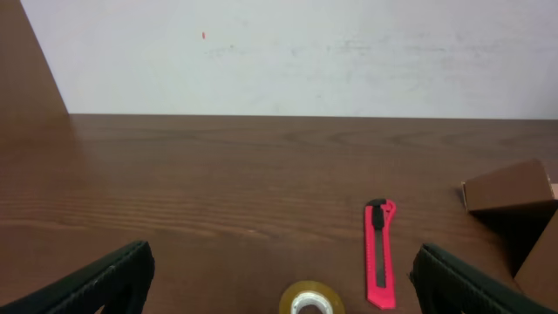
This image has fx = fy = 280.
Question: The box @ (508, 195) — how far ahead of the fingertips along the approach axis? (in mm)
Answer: 164mm

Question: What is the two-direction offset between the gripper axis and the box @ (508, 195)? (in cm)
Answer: right: 22.8cm; down: 8.5cm

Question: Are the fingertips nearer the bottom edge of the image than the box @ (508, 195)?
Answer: yes

